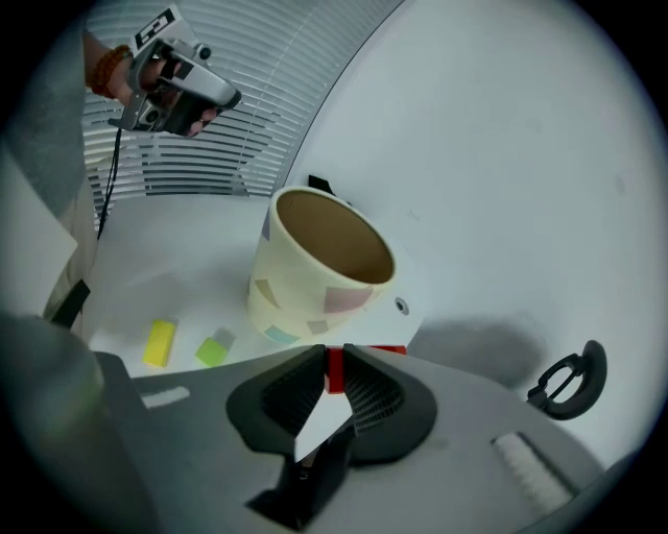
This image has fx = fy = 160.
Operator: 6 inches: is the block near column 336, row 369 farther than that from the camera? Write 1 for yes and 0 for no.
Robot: 0
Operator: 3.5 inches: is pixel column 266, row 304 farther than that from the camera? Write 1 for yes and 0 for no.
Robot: 1
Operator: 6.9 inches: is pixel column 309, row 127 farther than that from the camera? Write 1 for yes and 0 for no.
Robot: 1
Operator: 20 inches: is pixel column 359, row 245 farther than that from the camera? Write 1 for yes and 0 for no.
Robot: 0
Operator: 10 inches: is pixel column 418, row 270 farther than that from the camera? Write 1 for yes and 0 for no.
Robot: 1
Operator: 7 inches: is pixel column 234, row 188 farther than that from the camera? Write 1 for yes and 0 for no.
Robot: 1
